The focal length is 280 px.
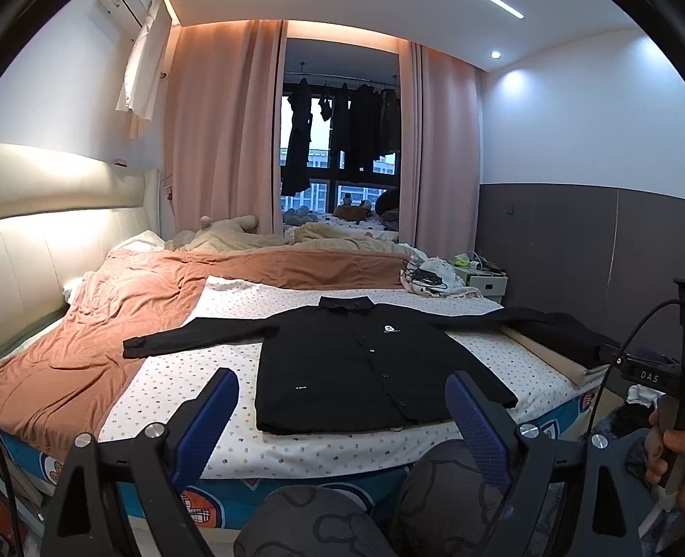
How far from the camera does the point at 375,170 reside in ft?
9.244

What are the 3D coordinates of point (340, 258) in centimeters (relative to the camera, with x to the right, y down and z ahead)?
(-0.8, -8.6, 124.3)

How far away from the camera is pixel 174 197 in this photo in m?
1.667

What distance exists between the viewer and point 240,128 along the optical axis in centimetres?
167.4

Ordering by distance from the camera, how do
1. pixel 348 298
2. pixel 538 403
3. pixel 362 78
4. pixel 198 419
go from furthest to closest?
pixel 362 78 → pixel 348 298 → pixel 538 403 → pixel 198 419

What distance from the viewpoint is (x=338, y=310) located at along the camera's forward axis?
88.1cm

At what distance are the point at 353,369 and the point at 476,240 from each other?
83.58 inches

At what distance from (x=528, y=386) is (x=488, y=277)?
145.8cm

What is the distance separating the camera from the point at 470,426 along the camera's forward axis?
0.280 feet

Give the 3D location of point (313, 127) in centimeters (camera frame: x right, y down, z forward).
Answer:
(-27.6, -147.1, 246.4)

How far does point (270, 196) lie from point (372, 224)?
1.014 meters

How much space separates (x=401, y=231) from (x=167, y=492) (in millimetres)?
2044

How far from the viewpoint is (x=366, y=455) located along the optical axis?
1.133 feet

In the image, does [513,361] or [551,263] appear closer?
[513,361]

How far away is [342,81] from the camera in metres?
2.201

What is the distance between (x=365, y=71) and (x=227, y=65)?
1.282m

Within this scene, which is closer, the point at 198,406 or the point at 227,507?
the point at 198,406

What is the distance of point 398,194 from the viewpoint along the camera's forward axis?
2291 millimetres

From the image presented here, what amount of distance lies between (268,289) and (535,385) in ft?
3.082

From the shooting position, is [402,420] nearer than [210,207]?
Yes

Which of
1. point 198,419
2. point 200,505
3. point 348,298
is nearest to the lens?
point 198,419

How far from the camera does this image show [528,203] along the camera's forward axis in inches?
65.54

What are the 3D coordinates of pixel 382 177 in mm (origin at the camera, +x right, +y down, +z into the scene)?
(420, -1076, 2852)
